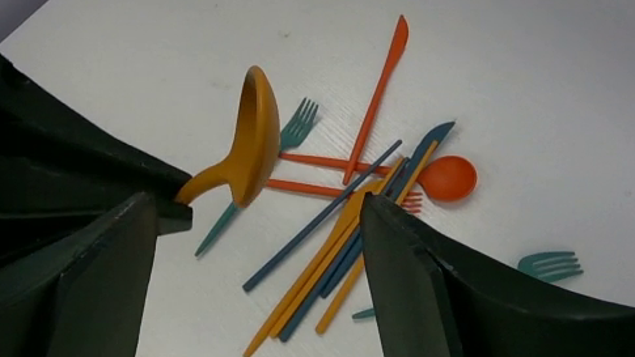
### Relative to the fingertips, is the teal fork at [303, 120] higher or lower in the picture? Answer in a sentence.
The teal fork at [303, 120] is higher in the picture.

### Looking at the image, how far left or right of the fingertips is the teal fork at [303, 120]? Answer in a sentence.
Lining my fingers up with the teal fork at [303, 120] takes a sideways move of 1.7 in to the right.

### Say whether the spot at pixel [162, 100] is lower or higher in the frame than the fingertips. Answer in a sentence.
In the frame, the spot at pixel [162, 100] appears higher than the fingertips.

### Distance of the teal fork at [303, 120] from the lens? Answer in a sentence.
The photo places the teal fork at [303, 120] at a depth of 19.6 in.

